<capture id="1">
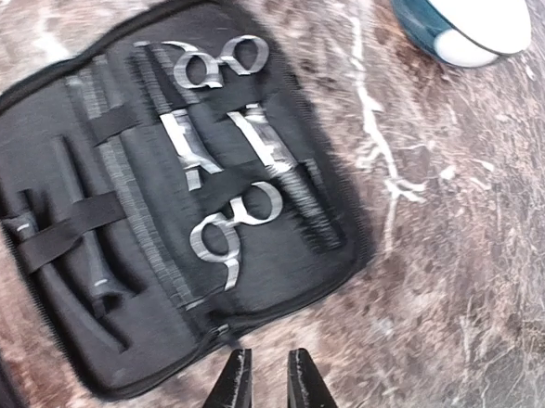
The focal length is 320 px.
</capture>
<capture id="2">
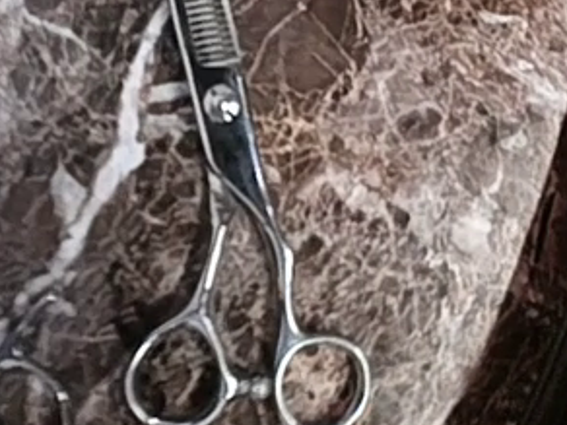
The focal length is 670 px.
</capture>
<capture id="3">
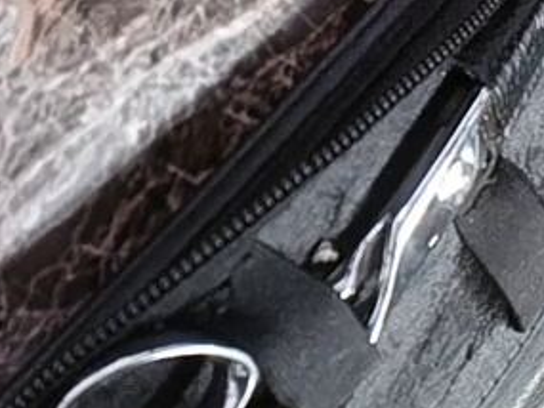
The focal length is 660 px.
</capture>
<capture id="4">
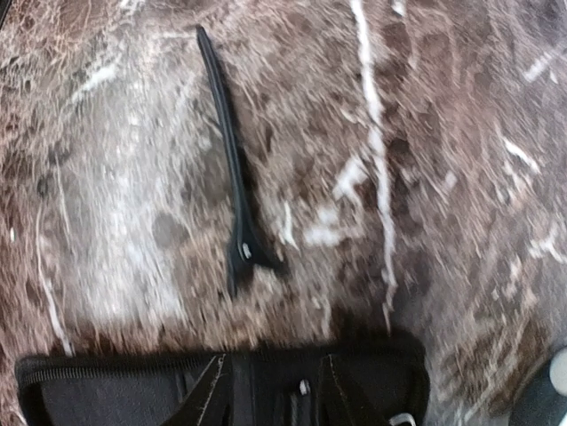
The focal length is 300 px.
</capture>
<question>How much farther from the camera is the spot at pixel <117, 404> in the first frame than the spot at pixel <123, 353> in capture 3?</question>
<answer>3.9 inches</answer>
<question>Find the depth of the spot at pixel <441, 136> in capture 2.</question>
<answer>6.1 inches</answer>
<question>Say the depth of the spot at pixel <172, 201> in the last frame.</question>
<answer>4.8 inches</answer>
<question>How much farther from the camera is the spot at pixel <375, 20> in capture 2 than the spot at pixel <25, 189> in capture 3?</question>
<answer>2.8 inches</answer>
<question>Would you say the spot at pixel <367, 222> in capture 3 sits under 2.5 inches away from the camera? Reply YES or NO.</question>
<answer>NO</answer>
